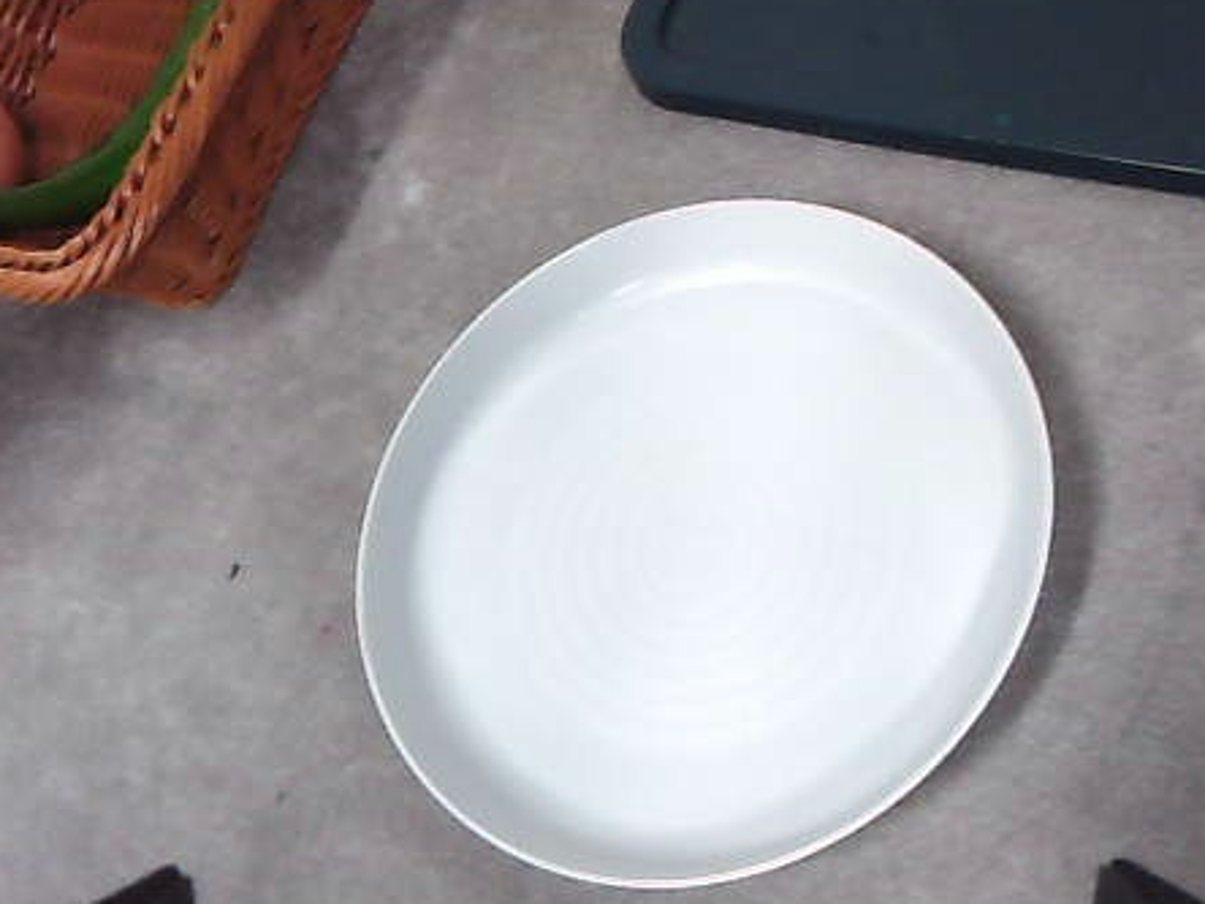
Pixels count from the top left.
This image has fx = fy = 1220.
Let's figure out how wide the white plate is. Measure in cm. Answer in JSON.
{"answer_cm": 18.7}

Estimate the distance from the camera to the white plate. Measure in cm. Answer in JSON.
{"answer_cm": 32.7}

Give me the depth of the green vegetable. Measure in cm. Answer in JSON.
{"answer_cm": 40.6}

